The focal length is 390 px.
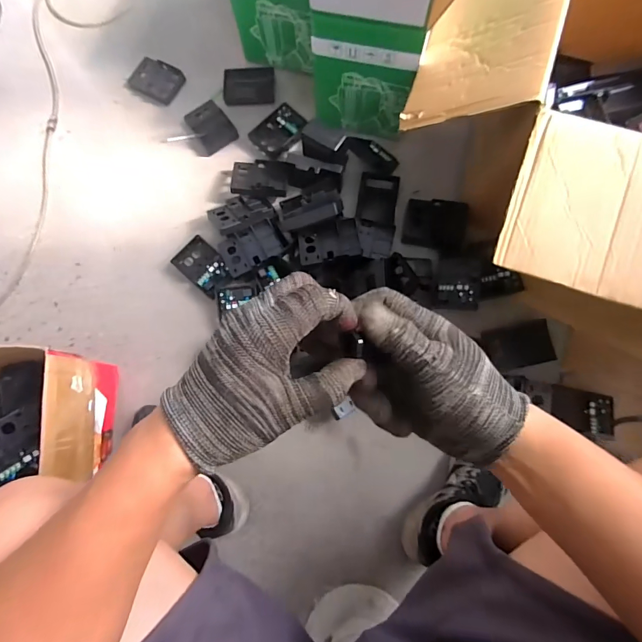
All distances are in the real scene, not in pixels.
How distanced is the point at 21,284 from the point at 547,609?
3.449 feet

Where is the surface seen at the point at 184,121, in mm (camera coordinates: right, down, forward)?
(-322, -471, 895)

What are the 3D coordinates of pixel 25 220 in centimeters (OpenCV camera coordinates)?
(-66.8, -22.8, 85.9)

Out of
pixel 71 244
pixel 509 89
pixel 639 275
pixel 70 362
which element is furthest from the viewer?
pixel 71 244

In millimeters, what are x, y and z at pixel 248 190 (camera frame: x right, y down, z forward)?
(-156, -281, 821)

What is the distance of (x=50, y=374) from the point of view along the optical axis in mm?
616

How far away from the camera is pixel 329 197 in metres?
0.774

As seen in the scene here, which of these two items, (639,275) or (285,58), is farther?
(285,58)

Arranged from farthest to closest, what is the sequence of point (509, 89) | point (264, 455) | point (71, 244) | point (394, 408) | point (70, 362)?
point (71, 244)
point (264, 455)
point (70, 362)
point (509, 89)
point (394, 408)

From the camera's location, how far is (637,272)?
18.96 inches

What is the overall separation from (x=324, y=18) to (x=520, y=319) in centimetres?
66.4

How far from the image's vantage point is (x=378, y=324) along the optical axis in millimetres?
259

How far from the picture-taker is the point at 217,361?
0.229 metres

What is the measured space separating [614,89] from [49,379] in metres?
1.215

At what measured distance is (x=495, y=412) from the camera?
251 mm

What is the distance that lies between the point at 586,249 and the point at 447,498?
439 millimetres

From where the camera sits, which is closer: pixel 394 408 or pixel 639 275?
pixel 394 408

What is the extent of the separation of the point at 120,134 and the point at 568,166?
3.088ft

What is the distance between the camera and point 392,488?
0.736 m

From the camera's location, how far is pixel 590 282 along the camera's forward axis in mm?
482

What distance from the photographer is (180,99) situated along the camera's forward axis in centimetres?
92.2

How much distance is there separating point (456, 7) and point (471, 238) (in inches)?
16.12
